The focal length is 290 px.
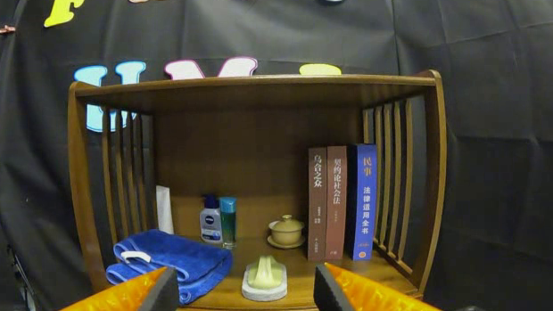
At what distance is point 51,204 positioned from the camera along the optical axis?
3.172ft

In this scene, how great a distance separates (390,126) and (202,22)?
88.0 cm

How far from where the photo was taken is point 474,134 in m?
0.806

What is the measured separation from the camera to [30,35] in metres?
0.909

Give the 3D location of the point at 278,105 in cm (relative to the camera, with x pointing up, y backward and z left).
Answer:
(12.5, -63.2, -0.6)

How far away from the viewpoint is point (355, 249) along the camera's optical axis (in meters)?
0.548

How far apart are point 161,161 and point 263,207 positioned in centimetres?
28.8

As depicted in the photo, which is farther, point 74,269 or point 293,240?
point 74,269

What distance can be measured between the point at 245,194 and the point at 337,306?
0.621 metres

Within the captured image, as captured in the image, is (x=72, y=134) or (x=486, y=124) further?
(x=486, y=124)

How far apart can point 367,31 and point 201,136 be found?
3.011 ft

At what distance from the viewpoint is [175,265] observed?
1.363ft

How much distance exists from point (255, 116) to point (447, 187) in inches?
29.02

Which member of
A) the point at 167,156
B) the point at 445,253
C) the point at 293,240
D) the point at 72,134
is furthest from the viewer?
the point at 445,253

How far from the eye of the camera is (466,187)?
2.728 ft

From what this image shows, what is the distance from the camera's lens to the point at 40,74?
0.924m

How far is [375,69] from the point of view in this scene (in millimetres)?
1116

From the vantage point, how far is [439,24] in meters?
0.924

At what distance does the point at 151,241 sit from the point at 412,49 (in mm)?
1217

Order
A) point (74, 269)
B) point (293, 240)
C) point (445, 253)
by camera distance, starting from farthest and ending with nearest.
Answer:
point (74, 269), point (445, 253), point (293, 240)

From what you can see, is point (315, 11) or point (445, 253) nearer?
point (445, 253)

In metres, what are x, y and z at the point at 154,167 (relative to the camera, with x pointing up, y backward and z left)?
(-0.034, -0.675, 0.298)

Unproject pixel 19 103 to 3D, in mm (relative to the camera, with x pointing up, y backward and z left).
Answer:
(261, -909, 1142)
